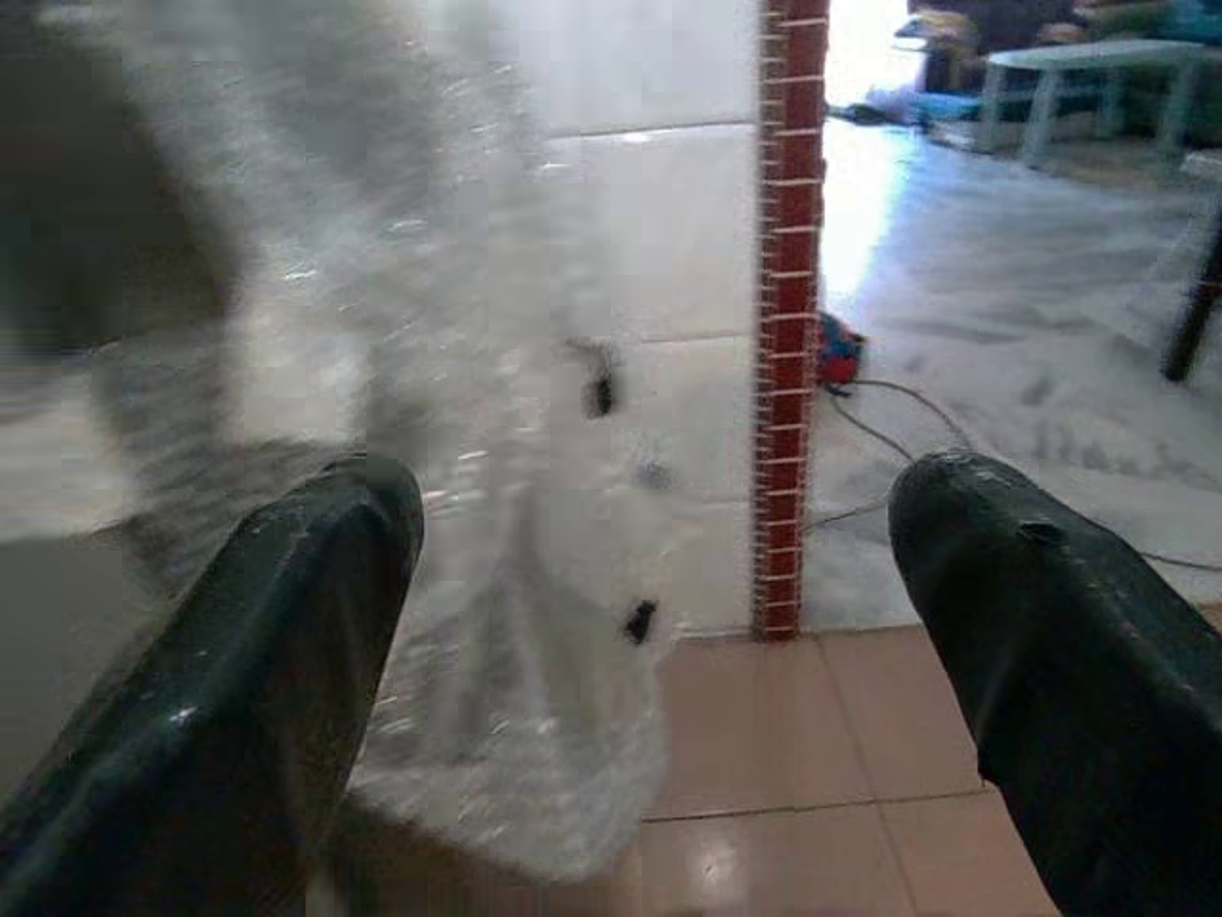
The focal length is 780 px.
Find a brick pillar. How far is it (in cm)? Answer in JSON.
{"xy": [791, 71], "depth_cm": 71.4}
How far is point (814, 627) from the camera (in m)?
1.110
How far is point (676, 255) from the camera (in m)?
0.799
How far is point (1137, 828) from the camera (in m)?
0.061
